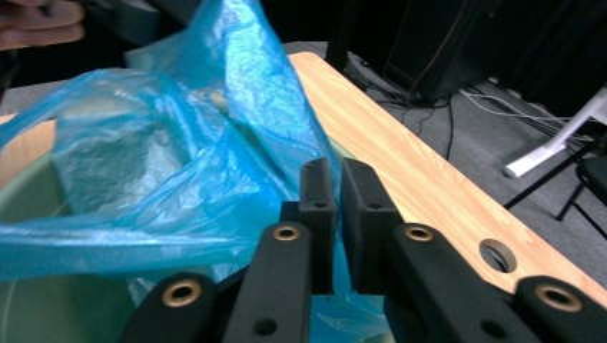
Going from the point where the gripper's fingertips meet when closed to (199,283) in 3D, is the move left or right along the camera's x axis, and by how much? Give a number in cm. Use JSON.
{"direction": "left", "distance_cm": 2.8}

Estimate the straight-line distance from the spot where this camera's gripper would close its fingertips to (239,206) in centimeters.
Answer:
3.8

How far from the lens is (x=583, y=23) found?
1.507 metres

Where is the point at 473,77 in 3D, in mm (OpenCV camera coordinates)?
(975, -536, 1773)

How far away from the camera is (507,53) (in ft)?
5.984

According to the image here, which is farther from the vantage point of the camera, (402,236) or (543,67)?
(543,67)

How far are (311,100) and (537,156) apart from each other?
144.6 cm

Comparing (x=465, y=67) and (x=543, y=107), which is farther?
(x=543, y=107)

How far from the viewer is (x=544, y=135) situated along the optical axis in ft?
5.593

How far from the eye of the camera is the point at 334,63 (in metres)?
1.654

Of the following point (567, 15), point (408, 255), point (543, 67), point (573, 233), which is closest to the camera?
point (408, 255)

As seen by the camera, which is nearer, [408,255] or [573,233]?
[408,255]

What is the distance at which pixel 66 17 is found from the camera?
0.212 metres

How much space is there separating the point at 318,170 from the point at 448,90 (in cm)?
180.0

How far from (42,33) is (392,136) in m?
0.480

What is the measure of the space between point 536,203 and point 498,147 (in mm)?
348

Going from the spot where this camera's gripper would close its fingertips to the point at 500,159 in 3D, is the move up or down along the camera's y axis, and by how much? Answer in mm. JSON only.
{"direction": "up", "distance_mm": 64}

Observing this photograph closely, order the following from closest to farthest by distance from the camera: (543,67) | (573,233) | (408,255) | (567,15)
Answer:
(408,255)
(573,233)
(567,15)
(543,67)

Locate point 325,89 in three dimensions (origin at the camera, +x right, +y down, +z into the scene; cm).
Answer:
(4.6, -16.5, 62.6)

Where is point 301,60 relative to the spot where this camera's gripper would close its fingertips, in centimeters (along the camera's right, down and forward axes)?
(-1.2, -25.3, 58.0)

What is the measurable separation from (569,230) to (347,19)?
132.8 cm

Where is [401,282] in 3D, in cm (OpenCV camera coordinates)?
(2.0, 2.3, 6.4)

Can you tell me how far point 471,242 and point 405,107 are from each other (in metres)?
1.389

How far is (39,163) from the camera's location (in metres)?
0.171

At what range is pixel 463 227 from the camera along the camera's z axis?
1.431 feet

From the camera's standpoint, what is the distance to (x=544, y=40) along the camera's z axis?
165.9 centimetres

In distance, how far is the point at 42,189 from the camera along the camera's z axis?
0.173 m
